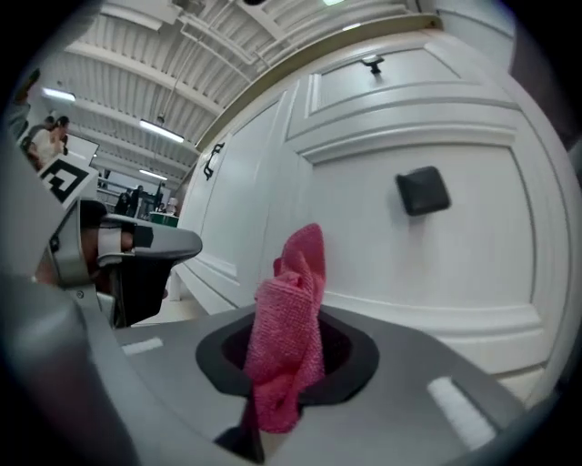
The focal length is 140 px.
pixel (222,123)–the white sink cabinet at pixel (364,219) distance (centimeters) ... 63.0
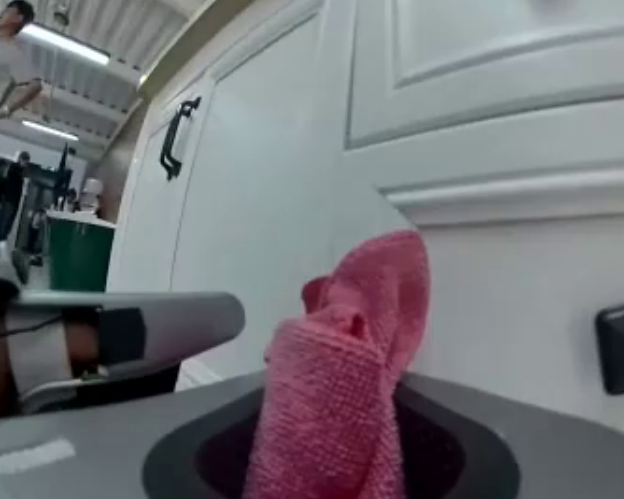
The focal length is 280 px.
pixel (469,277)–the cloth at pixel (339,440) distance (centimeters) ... 8.2
